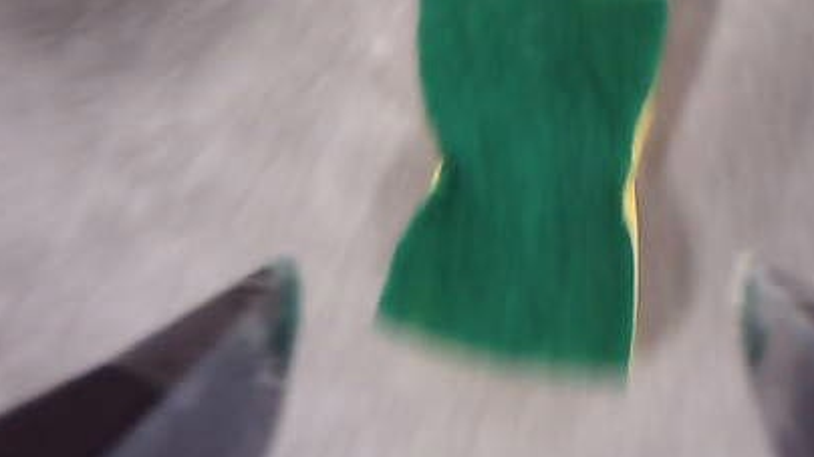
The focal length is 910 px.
- the sponge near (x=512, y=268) along-axis offset from the jaw tips (centimetres): 10
